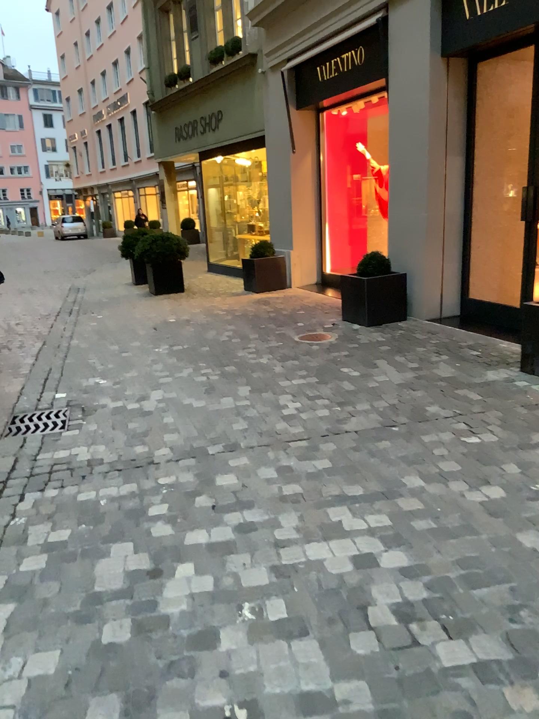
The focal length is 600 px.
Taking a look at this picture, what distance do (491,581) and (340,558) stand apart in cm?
52

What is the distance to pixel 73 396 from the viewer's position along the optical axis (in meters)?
4.42

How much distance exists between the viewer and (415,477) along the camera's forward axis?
2.80 meters

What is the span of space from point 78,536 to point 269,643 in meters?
1.05

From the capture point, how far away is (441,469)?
2.87m

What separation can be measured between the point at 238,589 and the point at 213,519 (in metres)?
0.51

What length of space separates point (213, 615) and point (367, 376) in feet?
8.92

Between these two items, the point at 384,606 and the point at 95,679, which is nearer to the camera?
the point at 95,679

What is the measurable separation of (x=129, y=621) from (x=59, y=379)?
3.28 m

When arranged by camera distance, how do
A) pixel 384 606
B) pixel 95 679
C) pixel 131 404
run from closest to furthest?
1. pixel 95 679
2. pixel 384 606
3. pixel 131 404

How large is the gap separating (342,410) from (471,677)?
221 centimetres

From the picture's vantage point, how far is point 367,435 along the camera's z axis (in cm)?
334

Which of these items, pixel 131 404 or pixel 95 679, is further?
pixel 131 404

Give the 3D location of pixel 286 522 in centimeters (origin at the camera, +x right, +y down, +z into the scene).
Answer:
(7, 71, 247)

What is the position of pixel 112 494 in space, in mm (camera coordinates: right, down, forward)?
(-742, 679, 2834)

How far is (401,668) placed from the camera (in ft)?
5.45

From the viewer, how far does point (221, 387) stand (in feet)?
14.3

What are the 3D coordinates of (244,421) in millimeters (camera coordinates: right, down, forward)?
(-148, 428, 3662)

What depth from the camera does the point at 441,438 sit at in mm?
3242

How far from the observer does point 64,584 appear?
7.04 feet

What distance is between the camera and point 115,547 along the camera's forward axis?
2.37 m

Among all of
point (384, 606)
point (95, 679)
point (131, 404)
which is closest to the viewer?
point (95, 679)

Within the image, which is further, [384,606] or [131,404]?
[131,404]
